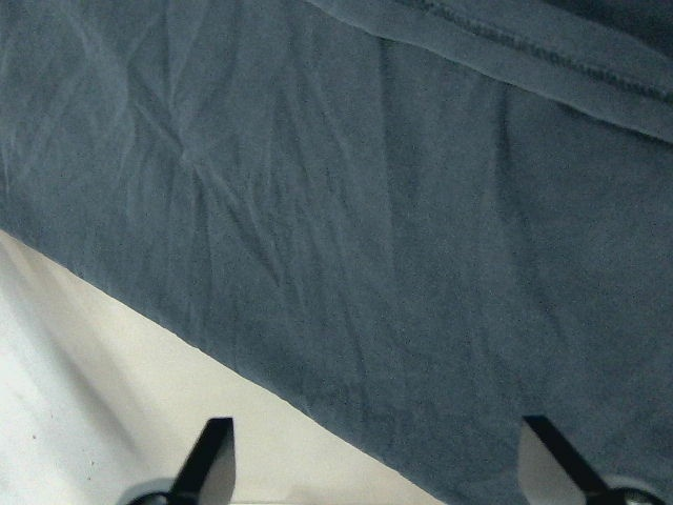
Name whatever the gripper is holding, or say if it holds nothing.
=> Nothing; the jaws are open.
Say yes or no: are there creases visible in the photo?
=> Yes, there are.
how far away is the flat cloth at pixel x=368, y=211 from the camera in this shot
=> 24.8 cm.
Give an estimate of the distance between the surface at x=206, y=39 and the surface at x=198, y=351.
=> 20.6 cm.
What depth would a depth sensor at the camera report for the surface at x=273, y=100?
=> 24.9 cm.
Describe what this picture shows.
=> A wrinkled dark blue-grey cloth with a stitched seam lies on a pale surface, with the two open jaws of a gripper at the bottom of the view.
Taking the surface at x=277, y=68 as the reference, how far behind it is the surface at x=198, y=351 in depth?
=> 10.2 cm.
